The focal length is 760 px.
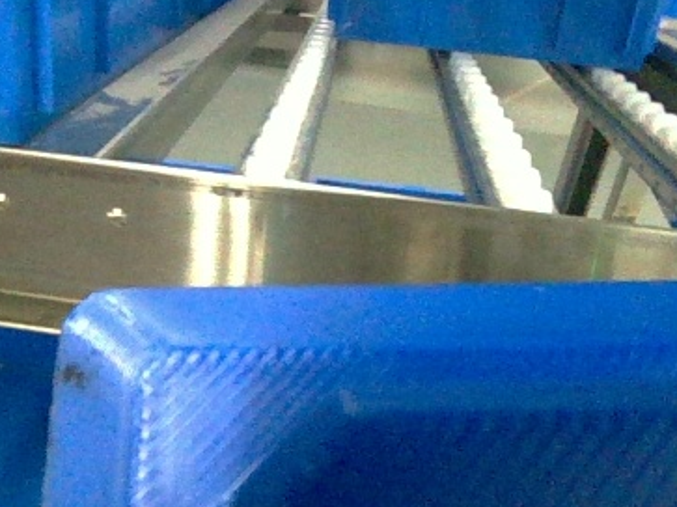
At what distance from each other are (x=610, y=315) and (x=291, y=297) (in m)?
0.028

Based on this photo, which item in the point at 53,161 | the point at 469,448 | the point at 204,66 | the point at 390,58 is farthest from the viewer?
the point at 390,58

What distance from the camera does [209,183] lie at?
335 millimetres

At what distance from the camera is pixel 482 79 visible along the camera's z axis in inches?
26.96

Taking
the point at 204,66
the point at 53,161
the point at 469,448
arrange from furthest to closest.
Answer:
1. the point at 204,66
2. the point at 53,161
3. the point at 469,448

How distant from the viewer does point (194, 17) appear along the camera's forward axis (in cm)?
74.7

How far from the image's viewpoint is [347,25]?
0.788 m

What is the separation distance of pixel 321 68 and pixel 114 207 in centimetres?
38.5

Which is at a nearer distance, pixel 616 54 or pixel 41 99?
pixel 41 99

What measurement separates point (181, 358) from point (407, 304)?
0.81 inches

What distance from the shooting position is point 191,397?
59 mm

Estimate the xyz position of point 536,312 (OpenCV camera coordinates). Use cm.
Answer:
(1.7, 0.5, 6.7)

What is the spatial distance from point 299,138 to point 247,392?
0.452 m

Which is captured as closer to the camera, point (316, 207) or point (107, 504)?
point (107, 504)

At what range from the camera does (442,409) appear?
57mm

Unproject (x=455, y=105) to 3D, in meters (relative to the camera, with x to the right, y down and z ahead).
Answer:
(0.099, -0.127, 0.657)

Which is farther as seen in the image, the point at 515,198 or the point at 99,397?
the point at 515,198

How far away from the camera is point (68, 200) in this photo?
0.343 meters

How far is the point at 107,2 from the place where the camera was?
47.7cm

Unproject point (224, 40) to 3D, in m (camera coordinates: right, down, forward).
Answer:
(-0.096, -0.179, 0.625)

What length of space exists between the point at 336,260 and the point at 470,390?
29.3cm

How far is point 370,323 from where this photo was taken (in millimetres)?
65

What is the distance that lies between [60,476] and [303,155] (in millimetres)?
421
